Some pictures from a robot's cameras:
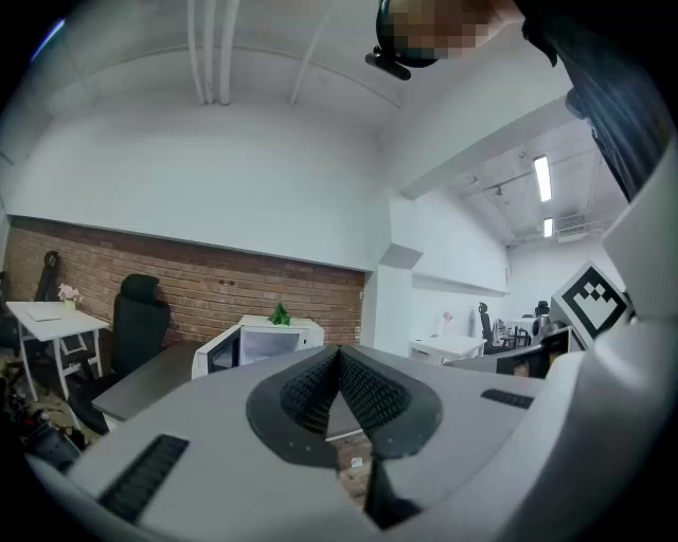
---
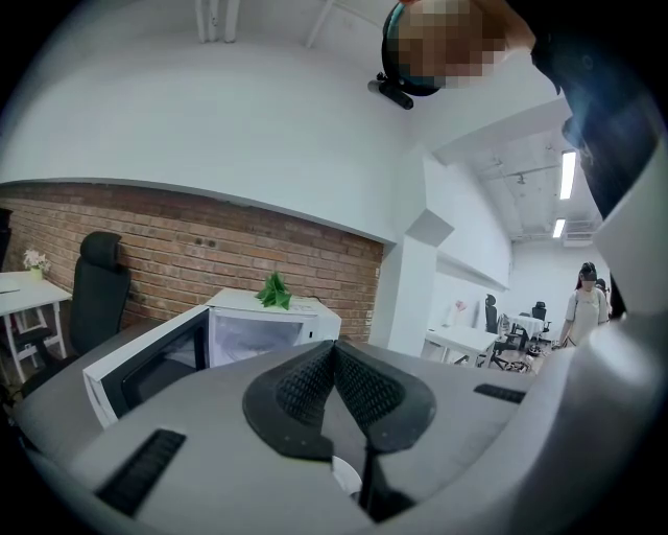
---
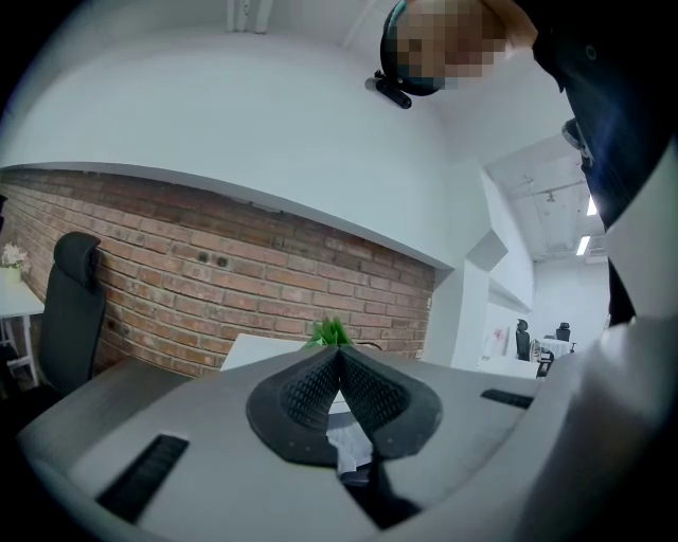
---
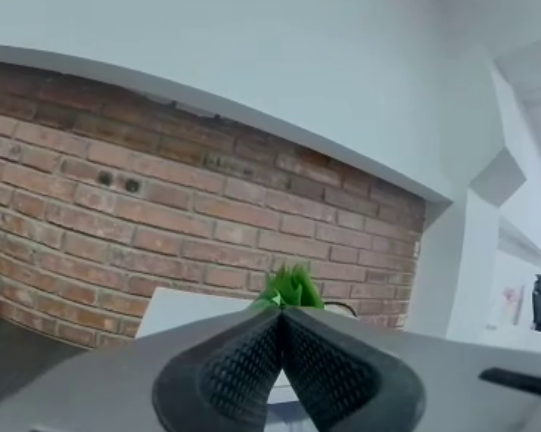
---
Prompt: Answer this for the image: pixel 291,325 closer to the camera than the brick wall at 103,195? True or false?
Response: True.

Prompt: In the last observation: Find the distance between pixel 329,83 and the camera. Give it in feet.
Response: 1.7

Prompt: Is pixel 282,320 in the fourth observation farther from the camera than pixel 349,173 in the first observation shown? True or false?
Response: False.

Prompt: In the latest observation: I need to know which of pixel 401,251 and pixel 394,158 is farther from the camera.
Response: pixel 401,251

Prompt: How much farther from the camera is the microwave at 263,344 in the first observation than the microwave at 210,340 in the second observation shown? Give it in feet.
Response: 1.8

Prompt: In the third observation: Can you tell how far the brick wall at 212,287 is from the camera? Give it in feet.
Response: 1.5

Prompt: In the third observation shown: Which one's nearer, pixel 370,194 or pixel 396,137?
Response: pixel 370,194

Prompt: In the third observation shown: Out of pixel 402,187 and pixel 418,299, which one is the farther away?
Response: pixel 418,299

